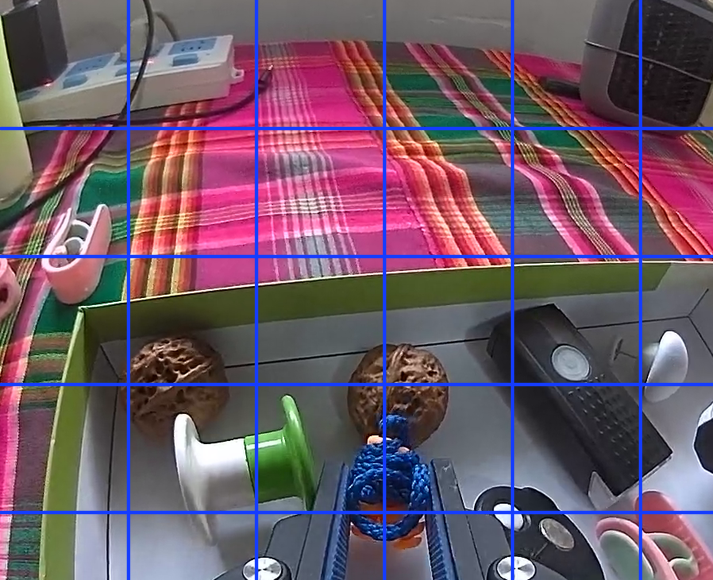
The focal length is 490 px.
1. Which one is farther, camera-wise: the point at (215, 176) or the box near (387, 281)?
The point at (215, 176).
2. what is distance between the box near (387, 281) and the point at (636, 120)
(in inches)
12.4 in.
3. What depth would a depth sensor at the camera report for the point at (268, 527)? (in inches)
4.7 in.
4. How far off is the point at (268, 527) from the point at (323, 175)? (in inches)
6.5 in.
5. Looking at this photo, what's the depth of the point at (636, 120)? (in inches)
12.9 in.
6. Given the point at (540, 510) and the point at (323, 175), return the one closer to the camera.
The point at (540, 510).
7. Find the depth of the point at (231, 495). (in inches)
4.1 in.
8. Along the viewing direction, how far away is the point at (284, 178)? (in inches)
9.1 in.
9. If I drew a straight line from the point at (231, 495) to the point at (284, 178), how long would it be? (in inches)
6.4 in.
